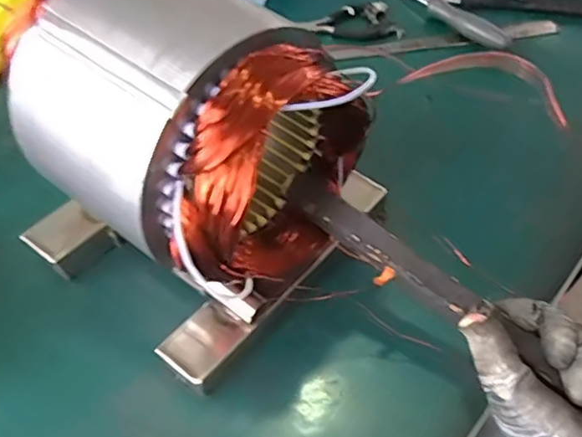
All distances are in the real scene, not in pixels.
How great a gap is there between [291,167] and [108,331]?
0.17 m

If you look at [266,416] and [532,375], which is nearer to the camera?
[532,375]

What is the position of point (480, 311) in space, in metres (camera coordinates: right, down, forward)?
(0.113, 0.056, 0.325)

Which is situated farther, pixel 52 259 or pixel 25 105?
pixel 52 259

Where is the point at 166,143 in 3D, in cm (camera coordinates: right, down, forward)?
(-5.8, -3.6, 29.4)

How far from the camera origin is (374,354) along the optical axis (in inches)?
15.29

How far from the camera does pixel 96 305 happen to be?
0.43m

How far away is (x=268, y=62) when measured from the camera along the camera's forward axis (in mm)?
302

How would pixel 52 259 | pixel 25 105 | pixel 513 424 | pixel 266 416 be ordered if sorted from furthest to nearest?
pixel 52 259, pixel 266 416, pixel 25 105, pixel 513 424

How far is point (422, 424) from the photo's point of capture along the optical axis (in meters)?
0.36

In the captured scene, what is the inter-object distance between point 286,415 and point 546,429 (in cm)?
16.6

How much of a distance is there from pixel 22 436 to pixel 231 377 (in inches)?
5.00

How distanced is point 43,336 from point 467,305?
0.929 ft

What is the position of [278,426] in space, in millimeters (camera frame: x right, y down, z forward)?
(-6, 135, 371)

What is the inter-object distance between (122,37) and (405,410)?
0.895ft

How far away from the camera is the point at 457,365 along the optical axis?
37.0 centimetres

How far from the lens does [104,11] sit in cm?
31.5

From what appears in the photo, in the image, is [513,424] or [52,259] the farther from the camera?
[52,259]

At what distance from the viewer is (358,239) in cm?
35.3

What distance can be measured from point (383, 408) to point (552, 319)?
0.12m

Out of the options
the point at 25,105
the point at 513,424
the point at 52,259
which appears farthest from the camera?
the point at 52,259

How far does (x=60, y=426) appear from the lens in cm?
38.3

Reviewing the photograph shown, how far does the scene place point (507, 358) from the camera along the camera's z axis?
0.31 metres
